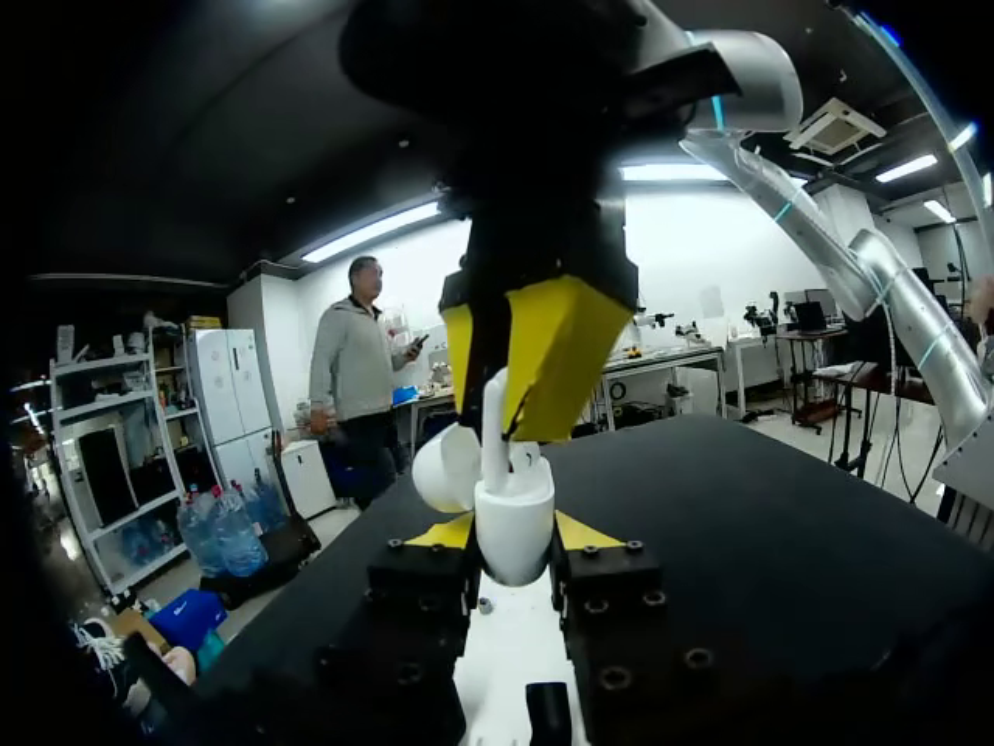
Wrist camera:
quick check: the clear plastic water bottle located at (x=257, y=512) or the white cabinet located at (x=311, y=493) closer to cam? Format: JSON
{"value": "clear plastic water bottle"}
